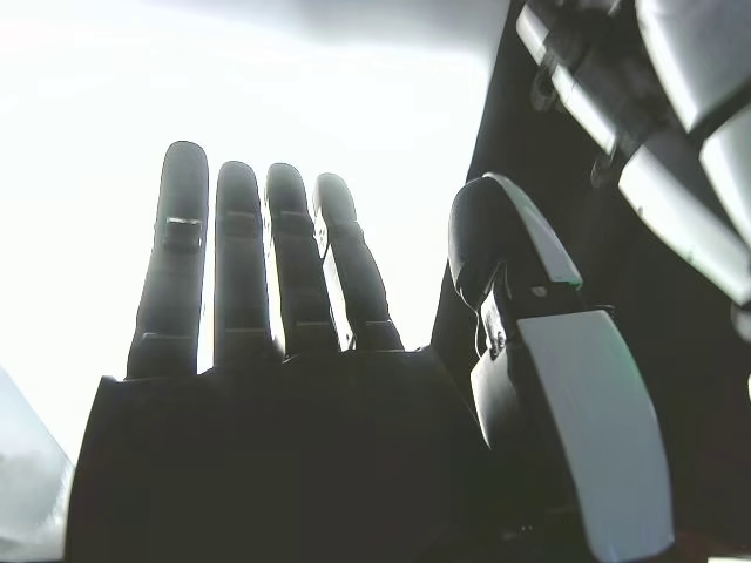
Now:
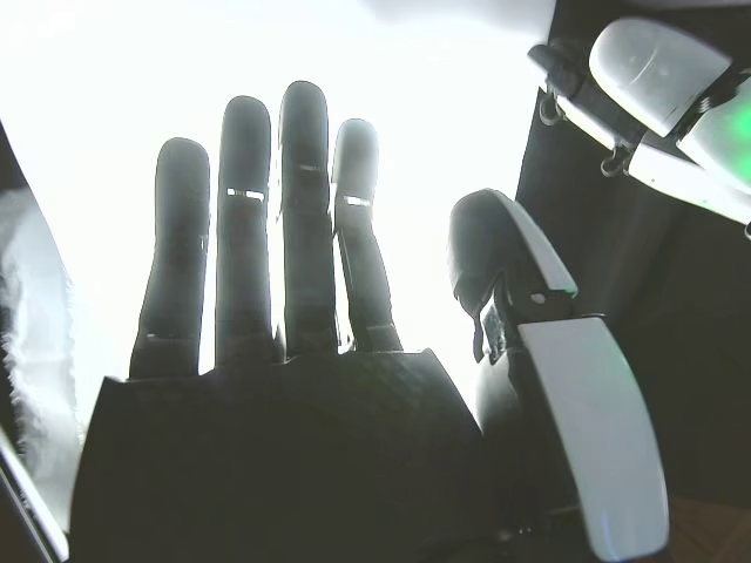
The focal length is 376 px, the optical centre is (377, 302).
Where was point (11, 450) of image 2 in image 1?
out of view
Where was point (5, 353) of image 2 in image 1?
out of view
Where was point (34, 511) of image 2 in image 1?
out of view
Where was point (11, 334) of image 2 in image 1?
out of view
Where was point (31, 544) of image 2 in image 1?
out of view
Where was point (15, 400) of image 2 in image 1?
out of view
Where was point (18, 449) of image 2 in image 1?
out of view
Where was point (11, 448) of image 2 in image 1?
out of view
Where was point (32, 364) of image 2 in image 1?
out of view
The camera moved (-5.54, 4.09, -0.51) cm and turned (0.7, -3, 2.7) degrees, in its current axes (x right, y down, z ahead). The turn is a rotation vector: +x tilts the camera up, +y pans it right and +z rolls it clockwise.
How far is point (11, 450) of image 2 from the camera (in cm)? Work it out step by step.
Match in image 1: out of view, so can't triangulate
Estimated depth ≈ 29.2 cm
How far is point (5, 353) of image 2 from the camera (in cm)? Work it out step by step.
Match in image 1: out of view, so can't triangulate
Estimated depth ≈ 27.7 cm
